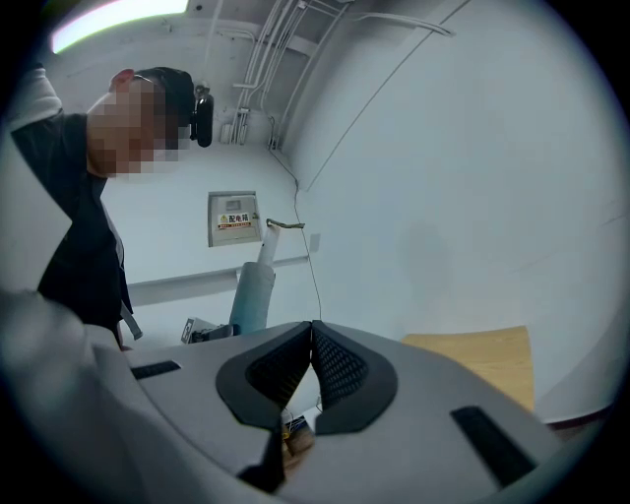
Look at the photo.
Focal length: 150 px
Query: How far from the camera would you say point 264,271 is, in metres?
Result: It's 0.25 m away.
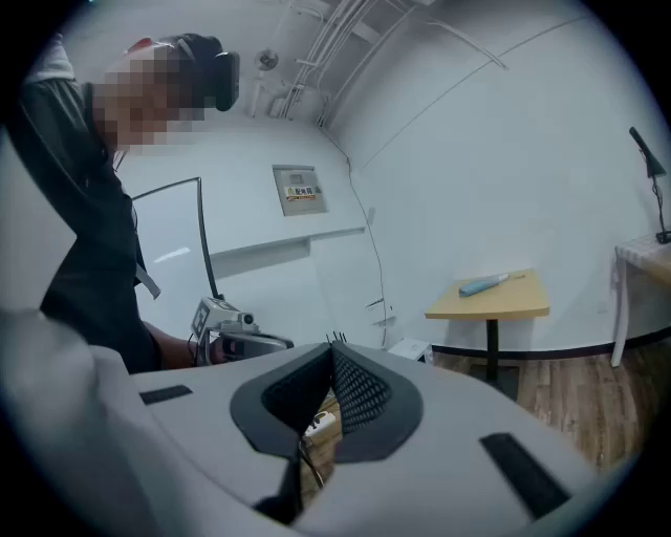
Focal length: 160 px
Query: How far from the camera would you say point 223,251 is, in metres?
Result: It's 0.98 m away.
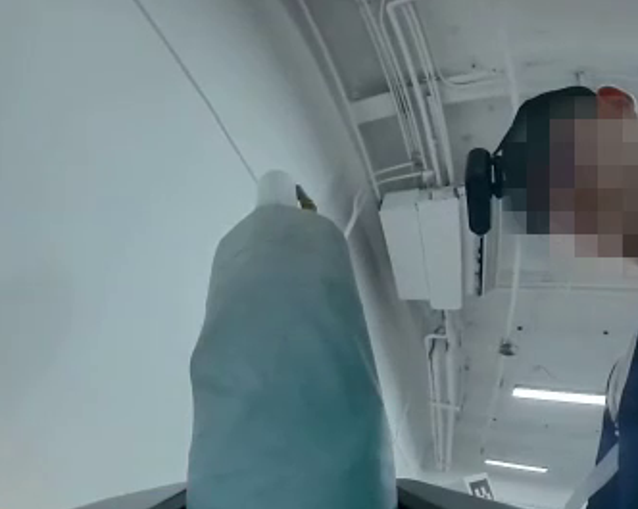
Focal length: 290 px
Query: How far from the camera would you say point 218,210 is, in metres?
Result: It's 1.06 m away.
